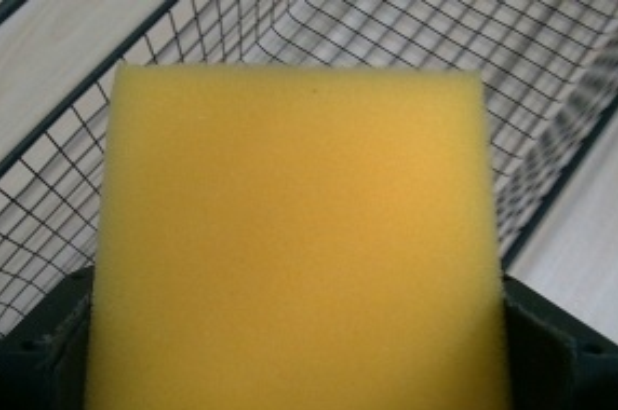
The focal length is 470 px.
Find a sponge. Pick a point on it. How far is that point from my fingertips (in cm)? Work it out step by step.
Where the fingertips would meet: pixel (282, 290), depth ≈ 11.4 cm
Sponge: pixel (292, 292), depth ≈ 7.3 cm
Ahead = object depth - fingertip depth = 7.3 - 11.4 = -4.1 cm
Right of the fingertips ≈ -0.2 cm
Down from the fingertips ≈ -0.2 cm
Total distance = √(ahead² + right² + down²) = √((-4.1)² + (-0.2)² + (-0.2)²) = 4.1 cm
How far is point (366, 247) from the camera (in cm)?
7.5
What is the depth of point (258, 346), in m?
0.072
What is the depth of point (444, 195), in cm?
7.6
